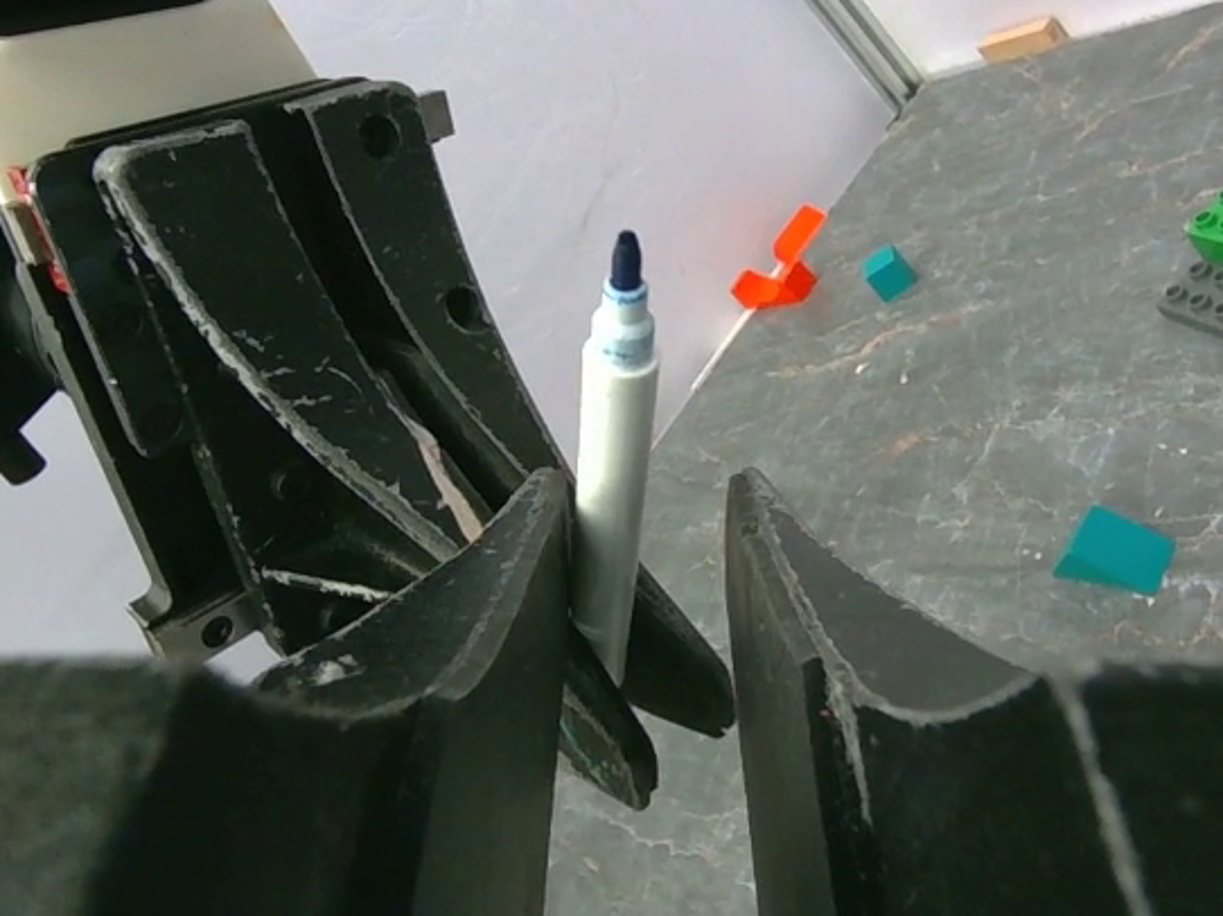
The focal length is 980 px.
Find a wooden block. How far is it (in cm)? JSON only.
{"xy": [1032, 37], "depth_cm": 78.4}
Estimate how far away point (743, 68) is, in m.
0.888
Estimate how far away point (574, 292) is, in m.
0.839
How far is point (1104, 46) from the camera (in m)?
0.699
